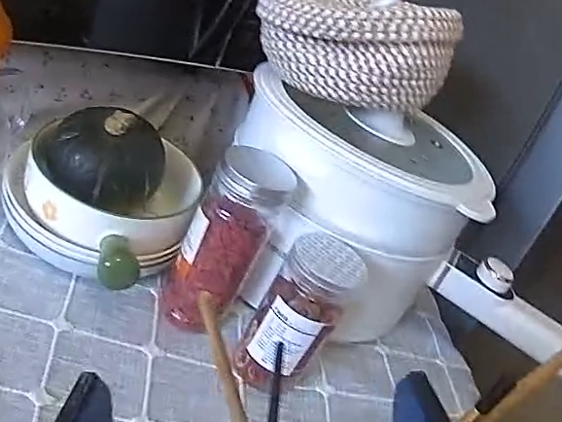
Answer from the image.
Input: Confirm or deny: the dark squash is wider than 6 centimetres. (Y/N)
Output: Y.
